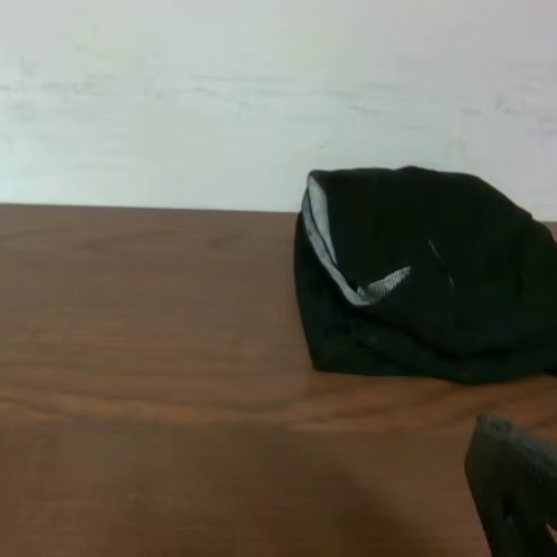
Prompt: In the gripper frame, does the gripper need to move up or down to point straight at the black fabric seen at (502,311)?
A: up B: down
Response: B: down

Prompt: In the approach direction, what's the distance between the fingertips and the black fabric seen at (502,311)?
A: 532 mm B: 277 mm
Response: B: 277 mm

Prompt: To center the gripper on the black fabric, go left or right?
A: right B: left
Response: A: right

